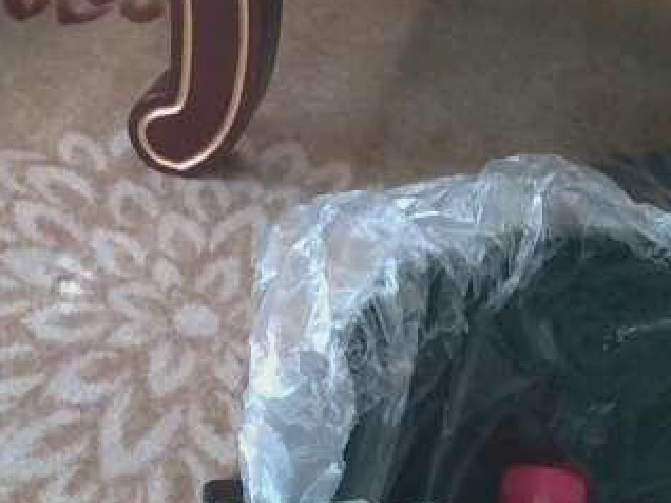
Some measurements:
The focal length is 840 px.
Estimate the camera's range to the point at (606, 134). ~84.2 cm
At what distance from the camera does the point at (410, 32) appear? ~91.2 cm
what is distance between the point at (104, 269) and the point at (606, 134) ~51.4 cm
farther from camera: the point at (532, 85) or the point at (150, 362)? the point at (532, 85)
what depth is the point at (661, 161) at ~82.7 cm
The point at (104, 269) is how far from the camera? ~56.3 cm
Can you tell how far the point at (64, 75) is from the camera? ~72.1 cm
